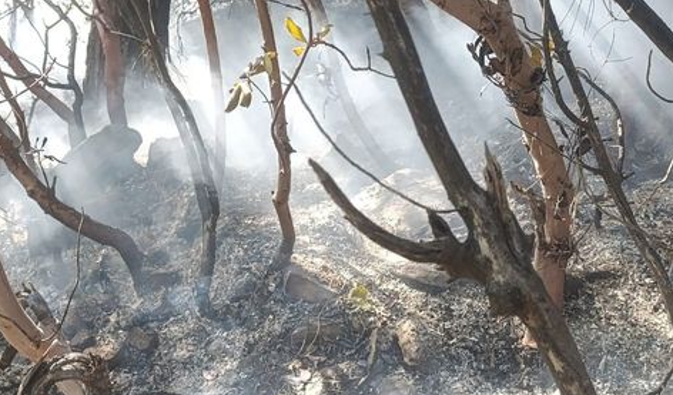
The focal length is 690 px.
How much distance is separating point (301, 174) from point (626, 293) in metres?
3.31

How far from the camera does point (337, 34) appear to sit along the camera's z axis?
28.9 feet

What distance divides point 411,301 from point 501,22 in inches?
76.5

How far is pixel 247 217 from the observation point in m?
5.22

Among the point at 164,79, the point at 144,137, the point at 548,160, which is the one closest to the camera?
the point at 548,160

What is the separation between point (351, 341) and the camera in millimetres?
3739

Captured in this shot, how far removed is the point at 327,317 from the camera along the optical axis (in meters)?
3.87

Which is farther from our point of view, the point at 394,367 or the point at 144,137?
the point at 144,137

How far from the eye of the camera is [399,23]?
1066 mm

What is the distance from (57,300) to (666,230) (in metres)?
3.97

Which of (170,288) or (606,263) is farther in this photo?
(170,288)

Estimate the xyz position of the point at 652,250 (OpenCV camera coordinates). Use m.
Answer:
(1.00, 0.16, 2.23)

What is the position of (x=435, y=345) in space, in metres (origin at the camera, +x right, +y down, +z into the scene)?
(0.50, 0.75, 3.56)

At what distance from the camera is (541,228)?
2303mm

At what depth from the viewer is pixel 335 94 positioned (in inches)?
260

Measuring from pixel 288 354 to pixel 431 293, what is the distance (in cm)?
88

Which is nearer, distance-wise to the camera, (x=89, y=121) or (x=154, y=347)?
(x=154, y=347)

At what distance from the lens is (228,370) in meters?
3.74

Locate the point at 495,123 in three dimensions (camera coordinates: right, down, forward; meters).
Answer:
(1.43, -0.67, 6.29)

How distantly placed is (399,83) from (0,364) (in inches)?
79.5

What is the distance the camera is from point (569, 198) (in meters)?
2.93

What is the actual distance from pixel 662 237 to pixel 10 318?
11.0 ft

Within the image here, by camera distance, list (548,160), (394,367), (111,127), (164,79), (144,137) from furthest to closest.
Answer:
1. (144,137)
2. (111,127)
3. (164,79)
4. (394,367)
5. (548,160)
